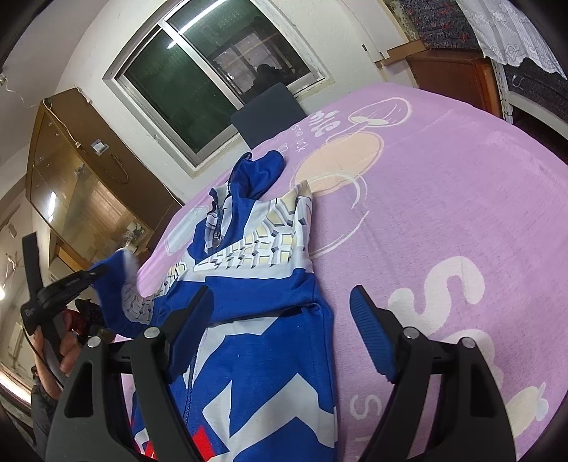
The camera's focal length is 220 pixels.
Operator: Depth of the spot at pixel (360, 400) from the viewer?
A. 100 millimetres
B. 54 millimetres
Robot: A
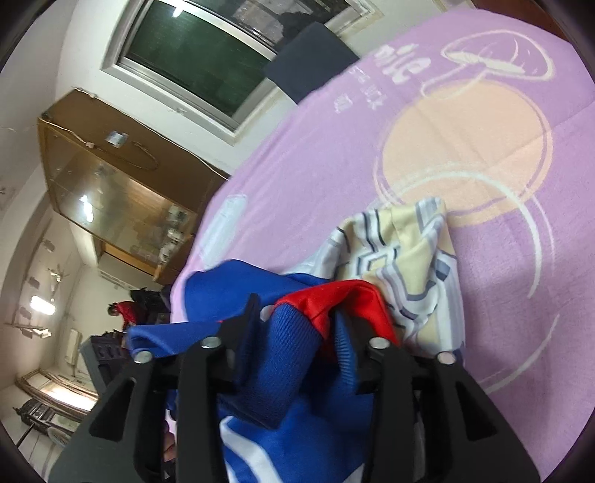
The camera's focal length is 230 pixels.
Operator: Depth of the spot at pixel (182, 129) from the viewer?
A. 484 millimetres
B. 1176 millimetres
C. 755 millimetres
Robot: B
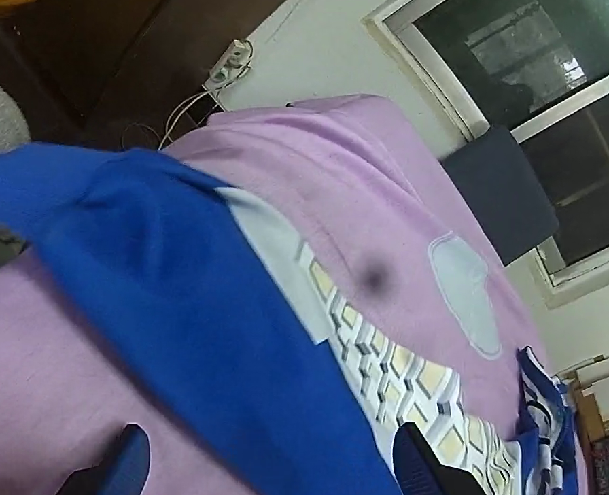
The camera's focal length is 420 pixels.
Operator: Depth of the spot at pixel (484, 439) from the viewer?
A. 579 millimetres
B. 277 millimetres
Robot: B
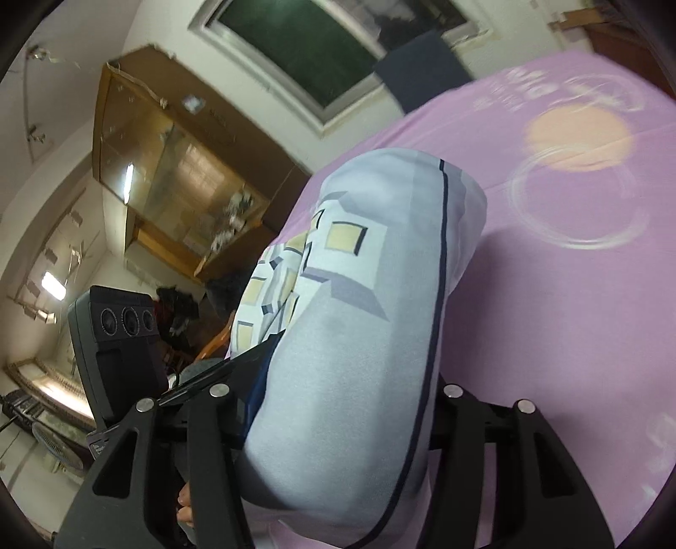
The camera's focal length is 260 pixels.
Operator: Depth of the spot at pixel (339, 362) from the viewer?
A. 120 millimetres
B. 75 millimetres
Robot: B
